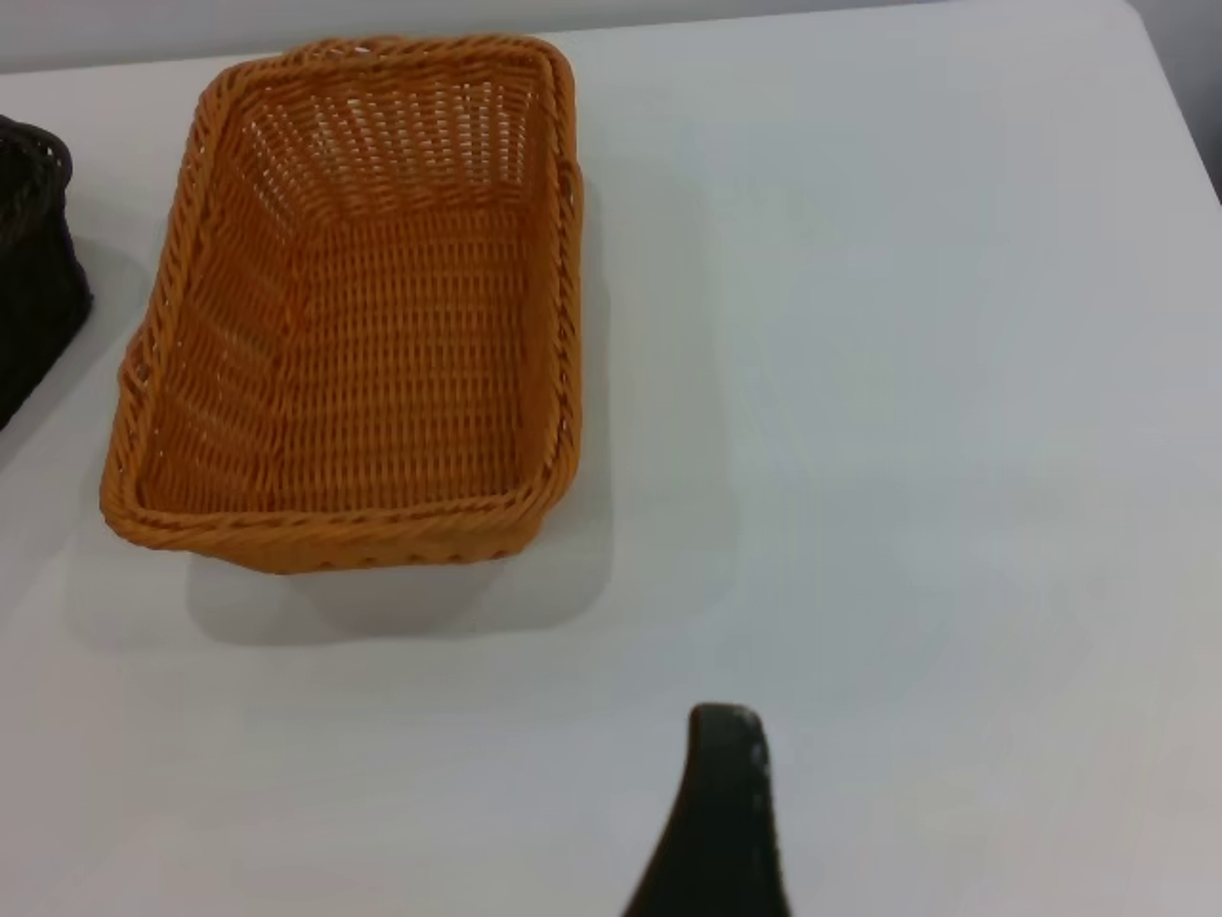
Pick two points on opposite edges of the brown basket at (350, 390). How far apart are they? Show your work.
Actual size ≈ 19.6 cm
Opposite edges: (151, 301), (577, 305)
Apparent size = √((577 − 151)² + (305 − 301)²) = 426 px
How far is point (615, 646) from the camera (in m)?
0.517
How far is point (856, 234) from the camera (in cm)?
64.0
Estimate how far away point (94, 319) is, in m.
0.657
